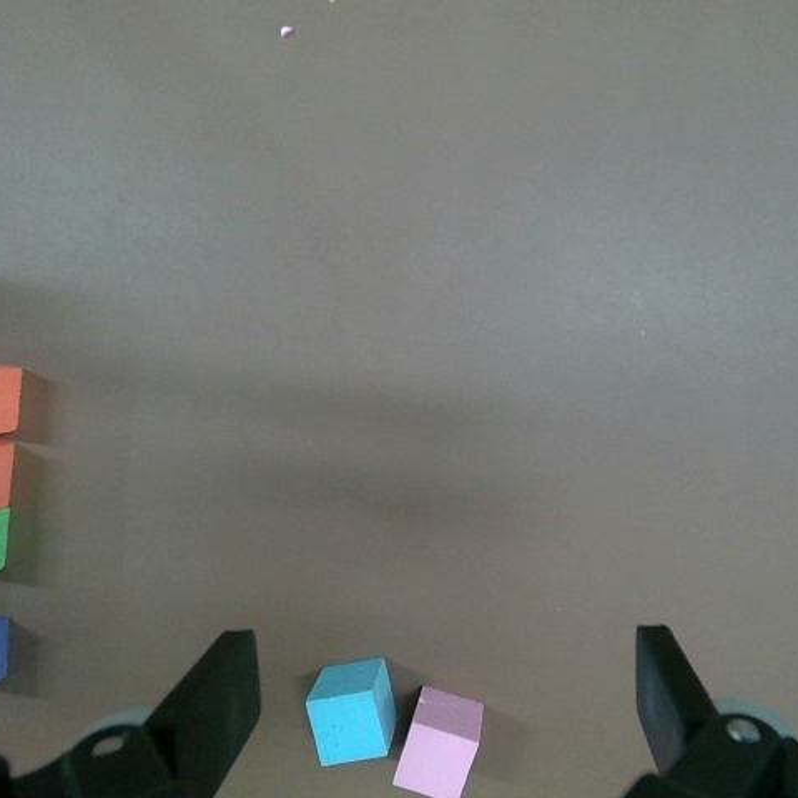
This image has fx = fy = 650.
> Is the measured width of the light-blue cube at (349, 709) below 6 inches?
yes
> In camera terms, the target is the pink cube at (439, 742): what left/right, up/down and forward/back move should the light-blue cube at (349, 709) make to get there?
right: 3.0 inches, down: 1.1 inches, back: 0.0 inches
